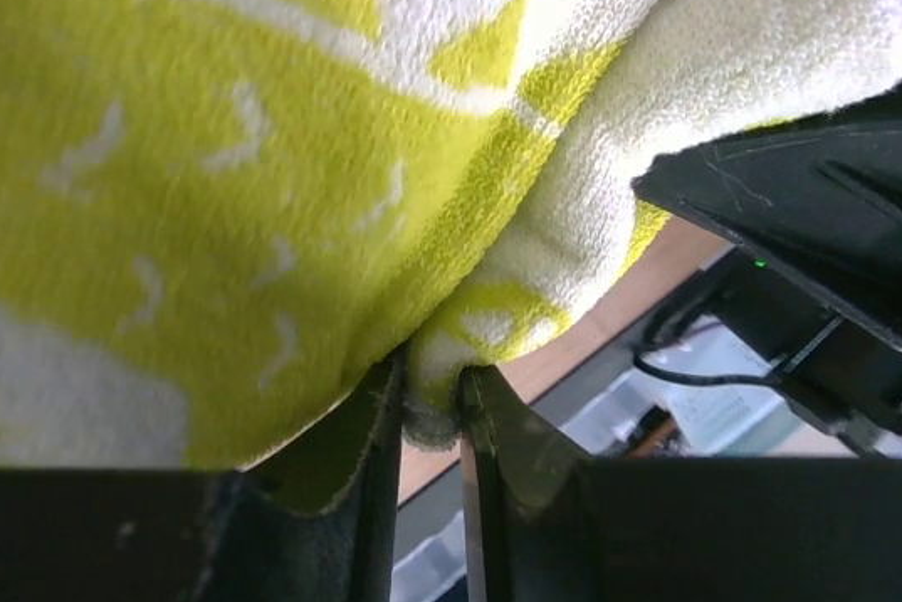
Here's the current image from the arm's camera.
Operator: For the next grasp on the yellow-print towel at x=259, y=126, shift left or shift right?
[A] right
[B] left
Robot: B
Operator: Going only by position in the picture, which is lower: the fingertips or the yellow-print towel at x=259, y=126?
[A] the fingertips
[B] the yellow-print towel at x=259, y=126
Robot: A
